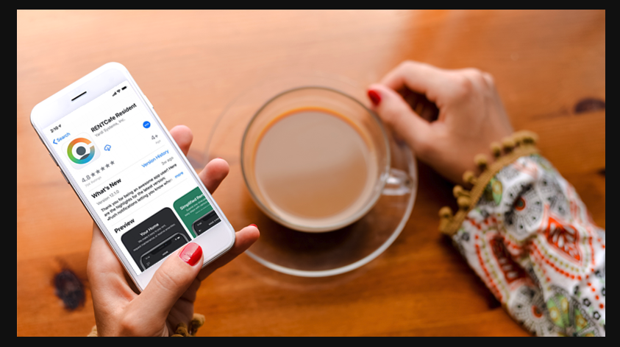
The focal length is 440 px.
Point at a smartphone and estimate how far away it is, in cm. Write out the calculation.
Pixel: (129, 171)
Opposite edges: (68, 87), (204, 264)
Span in pixels = sqrt((204 - 68)^2 + (264 - 87)^2) = 223 px
Physical span: about 13.0 cm
Depth = focal length * physical span / span in pixels = 440 * 13.0 / 223 = 25.7 cm
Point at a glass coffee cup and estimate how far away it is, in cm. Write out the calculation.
Pixel: (317, 160)
Opposite edges: (243, 138), (407, 185)
Span in pixels = sqrt((407 - 243)^2 + (185 - 138)^2) = 171 px
Physical span: about 12.5 cm
Depth = focal length * physical span / span in pixels = 440 * 12.5 / 171 = 32.2 cm
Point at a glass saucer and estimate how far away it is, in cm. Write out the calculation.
Pixel: (293, 242)
Opposite edges: (216, 122), (377, 255)
Span in pixels = sqrt((377 - 216)^2 + (255 - 122)^2) = 209 px
Physical span: about 15.2 cm
Depth = focal length * physical span / span in pixels = 440 * 15.2 / 209 = 32.0 cm
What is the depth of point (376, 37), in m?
0.35
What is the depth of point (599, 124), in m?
0.35
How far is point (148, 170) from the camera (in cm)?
25.5
